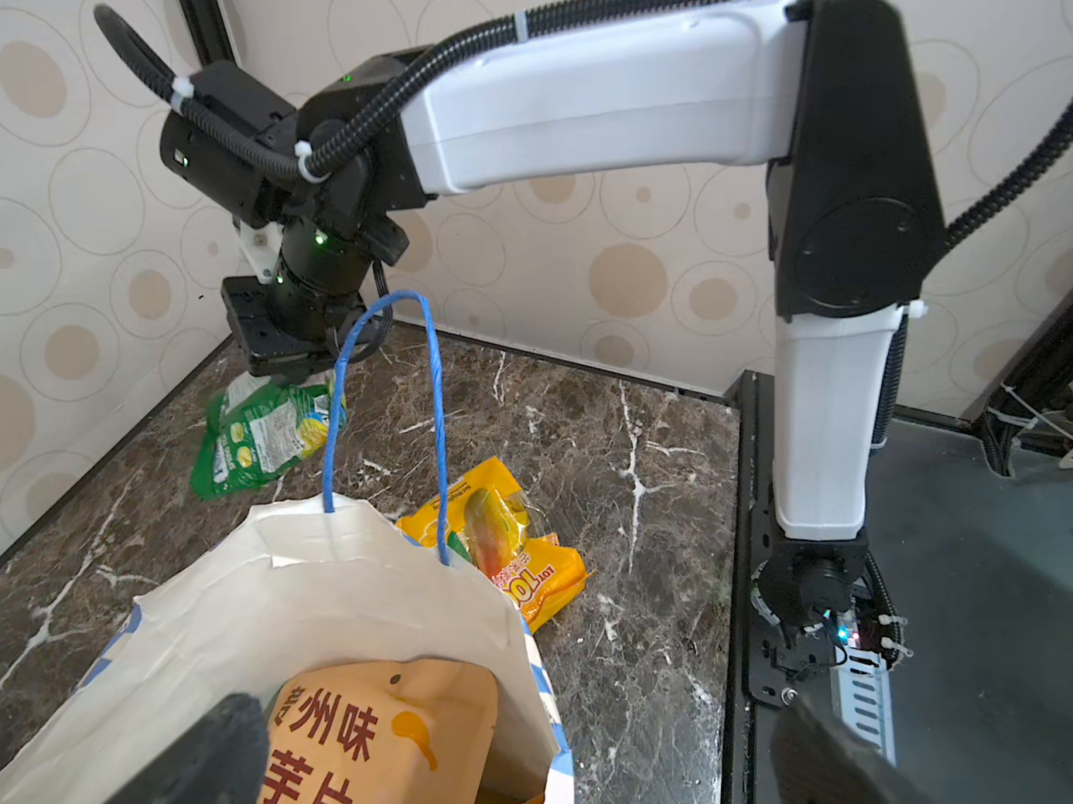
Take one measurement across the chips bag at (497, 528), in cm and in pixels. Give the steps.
Physical size ~ 14.7 cm
Opposite edges: (457, 481), (562, 606)
Size in the image = sqrt((562 - 457)**2 + (606 - 481)**2) = 163 px
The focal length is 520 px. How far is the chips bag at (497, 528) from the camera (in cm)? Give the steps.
Distance = focal length * physical size / size in the image = 520 * 14.7 / 163 = 46.9 cm
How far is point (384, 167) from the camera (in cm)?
27.0
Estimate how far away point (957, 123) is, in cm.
49.2
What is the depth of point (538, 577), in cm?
47.1
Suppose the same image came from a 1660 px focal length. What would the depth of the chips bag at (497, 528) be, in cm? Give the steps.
Distance = focal length * physical size / size in the image = 1660 * 14.7 / 163 = 149.7 cm
